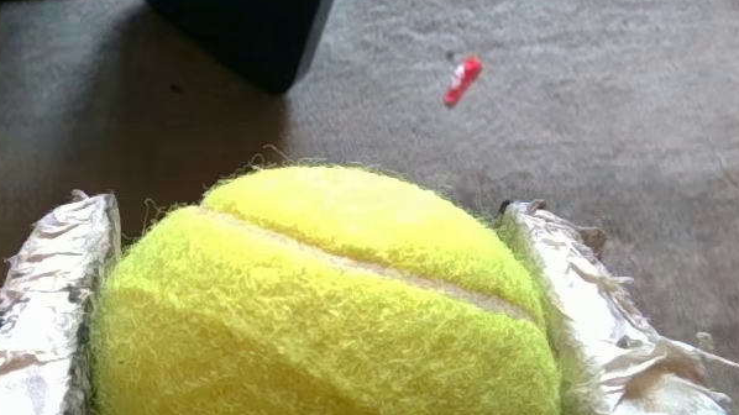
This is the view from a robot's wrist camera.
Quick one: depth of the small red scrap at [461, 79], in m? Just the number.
0.867
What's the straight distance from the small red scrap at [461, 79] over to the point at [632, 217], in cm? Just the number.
21.9
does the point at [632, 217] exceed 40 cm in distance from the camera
yes
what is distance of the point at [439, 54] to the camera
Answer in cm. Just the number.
88.0
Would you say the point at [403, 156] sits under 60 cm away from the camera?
no
